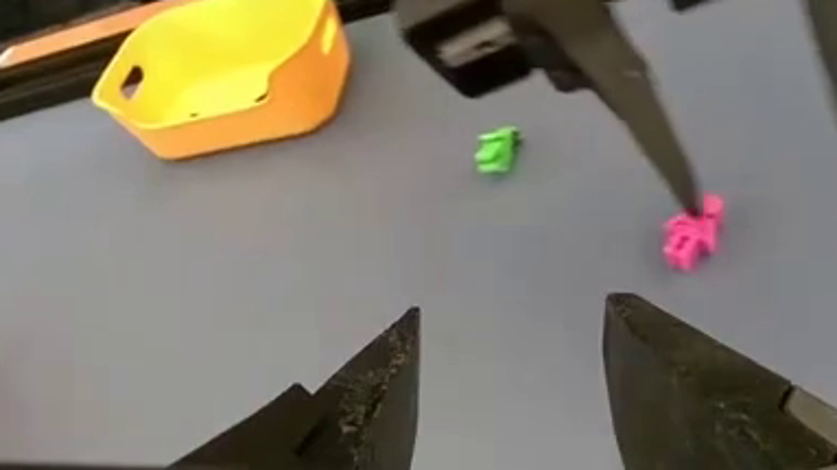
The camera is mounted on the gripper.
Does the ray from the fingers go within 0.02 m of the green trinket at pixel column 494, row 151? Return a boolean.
false
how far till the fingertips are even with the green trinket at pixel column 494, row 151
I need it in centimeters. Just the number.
23.8
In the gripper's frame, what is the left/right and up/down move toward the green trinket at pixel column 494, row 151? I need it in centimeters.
right: 2.1, down: 3.7
